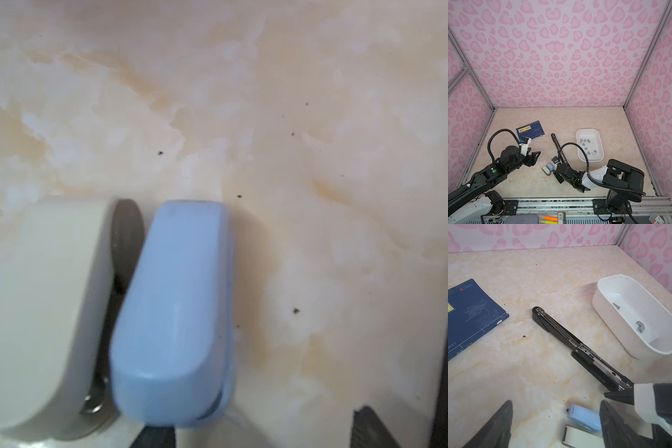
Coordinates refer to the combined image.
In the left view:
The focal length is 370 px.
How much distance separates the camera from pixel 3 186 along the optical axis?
0.497 feet

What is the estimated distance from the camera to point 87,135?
0.519ft

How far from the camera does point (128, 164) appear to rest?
151 millimetres

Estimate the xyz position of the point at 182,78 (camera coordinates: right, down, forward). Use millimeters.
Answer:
(-18, -62, 167)

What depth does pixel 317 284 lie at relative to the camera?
0.409 ft

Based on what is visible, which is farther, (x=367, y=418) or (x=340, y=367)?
(x=340, y=367)

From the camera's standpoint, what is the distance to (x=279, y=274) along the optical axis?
127mm

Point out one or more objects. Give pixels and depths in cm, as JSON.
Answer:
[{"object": "cream small stapler", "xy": [49, 312], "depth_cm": 9.1}, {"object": "small blue stapler", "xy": [178, 312], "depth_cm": 8.9}]

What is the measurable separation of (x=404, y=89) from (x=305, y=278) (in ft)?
0.310

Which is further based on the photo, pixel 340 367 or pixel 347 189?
pixel 347 189

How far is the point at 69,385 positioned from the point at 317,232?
88mm

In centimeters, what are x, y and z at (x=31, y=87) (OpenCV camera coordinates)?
(-8.4, -5.7, 17.1)

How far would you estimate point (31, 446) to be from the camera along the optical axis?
0.115 metres

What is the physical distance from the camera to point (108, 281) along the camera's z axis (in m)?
0.106

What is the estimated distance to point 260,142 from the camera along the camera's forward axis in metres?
0.150

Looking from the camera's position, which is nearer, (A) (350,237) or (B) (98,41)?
(A) (350,237)
